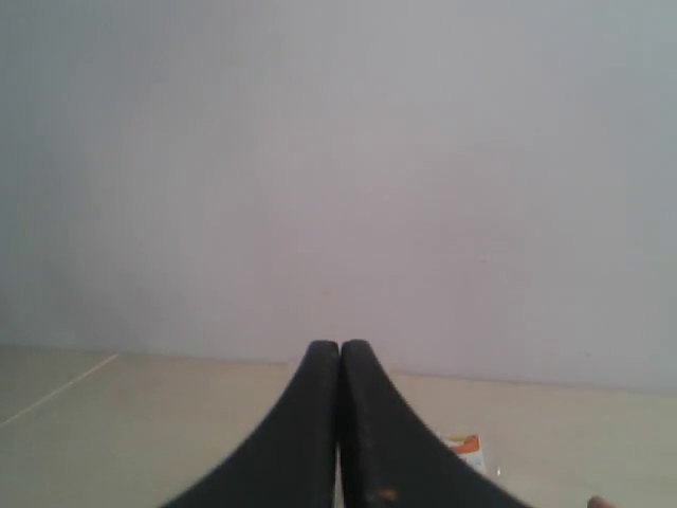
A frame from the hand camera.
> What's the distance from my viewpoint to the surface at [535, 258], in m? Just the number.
0.589
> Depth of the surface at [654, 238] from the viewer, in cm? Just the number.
52.8
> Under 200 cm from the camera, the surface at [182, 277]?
Yes
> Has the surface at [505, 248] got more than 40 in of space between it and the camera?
No
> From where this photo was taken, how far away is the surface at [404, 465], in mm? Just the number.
70
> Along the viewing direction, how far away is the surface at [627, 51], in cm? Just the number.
48.6
